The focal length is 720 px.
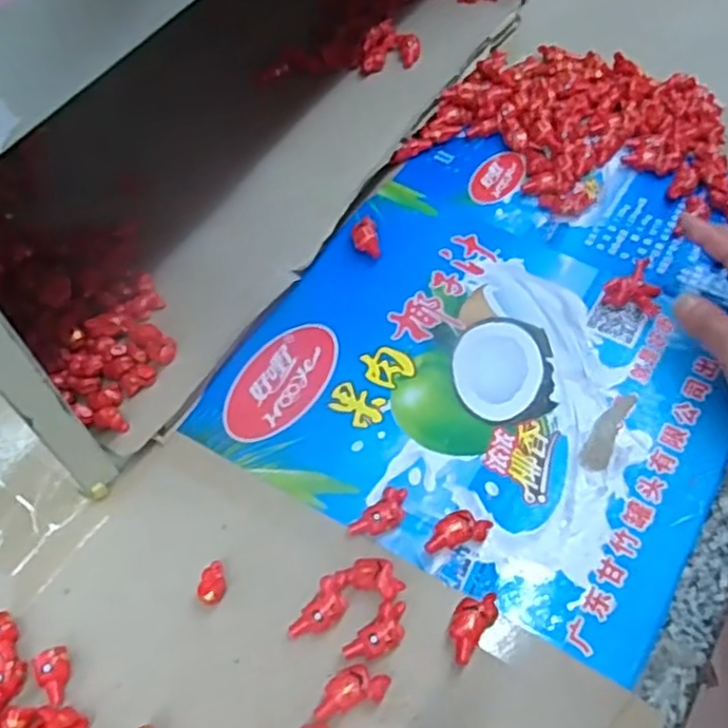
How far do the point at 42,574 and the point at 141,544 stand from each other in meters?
0.054

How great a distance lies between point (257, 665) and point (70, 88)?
0.283m

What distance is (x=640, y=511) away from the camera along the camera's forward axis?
406 mm

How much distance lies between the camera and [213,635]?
1.240 ft

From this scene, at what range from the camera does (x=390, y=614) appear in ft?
1.215

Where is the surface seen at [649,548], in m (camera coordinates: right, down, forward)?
(0.157, 0.101, 0.397)

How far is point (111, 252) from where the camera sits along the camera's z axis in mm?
499

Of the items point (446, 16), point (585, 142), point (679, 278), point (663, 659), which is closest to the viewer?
point (663, 659)

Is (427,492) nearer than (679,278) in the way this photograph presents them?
Yes

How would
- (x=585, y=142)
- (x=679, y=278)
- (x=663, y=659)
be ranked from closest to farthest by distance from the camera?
(x=663, y=659)
(x=679, y=278)
(x=585, y=142)

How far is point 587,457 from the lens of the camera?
42.7 centimetres

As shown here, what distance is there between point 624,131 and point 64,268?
42.9 centimetres

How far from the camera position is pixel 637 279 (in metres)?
0.482

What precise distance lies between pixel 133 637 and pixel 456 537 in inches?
7.02

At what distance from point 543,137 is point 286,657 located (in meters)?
0.416

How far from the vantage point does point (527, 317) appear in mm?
483

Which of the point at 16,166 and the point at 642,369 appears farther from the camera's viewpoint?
the point at 16,166

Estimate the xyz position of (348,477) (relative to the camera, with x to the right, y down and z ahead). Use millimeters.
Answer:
(-9, 67, 424)

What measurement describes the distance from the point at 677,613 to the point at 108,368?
1.156ft

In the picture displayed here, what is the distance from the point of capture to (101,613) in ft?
1.263

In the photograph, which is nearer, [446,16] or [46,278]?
[46,278]

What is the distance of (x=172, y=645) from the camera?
37.6cm

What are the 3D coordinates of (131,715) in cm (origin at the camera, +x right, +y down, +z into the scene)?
(-11.5, 17.3, 35.6)
